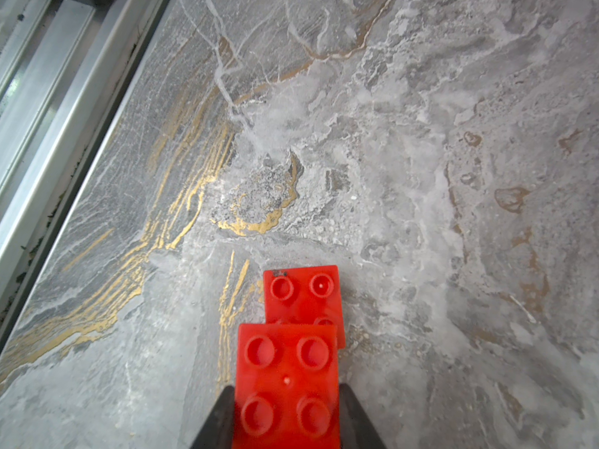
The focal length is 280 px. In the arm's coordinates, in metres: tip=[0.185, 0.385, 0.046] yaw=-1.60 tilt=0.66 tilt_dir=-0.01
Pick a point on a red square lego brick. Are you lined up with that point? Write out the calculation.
Red square lego brick: at (284, 363)
Where the gripper would land if it went straight down: (290, 402)
Gap right in the picture: about -0.002 m
Gap up in the picture: about 0.014 m
Picture right, in the arm's axes = (cos(yaw), sin(yaw)) = (cos(-1.60), sin(-1.60)) = (-0.029, -1.000)
Picture up, in the arm's axes = (-sin(yaw), cos(yaw)) = (1.000, -0.029)
Move = gap right * picture right + gap up * picture up = -0.002 * (-0.029, -1.000) + 0.014 * (1.000, -0.029) = (0.014, 0.002) m
Goal = tip + move = (0.185, 0.385) + (0.014, 0.002) = (0.199, 0.387) m
Distance to move = sqrt(0.014^2 + 0.002^2) = 0.014 m
Lined up (within 0.02 m)? 0.014 < 0.02, so yes
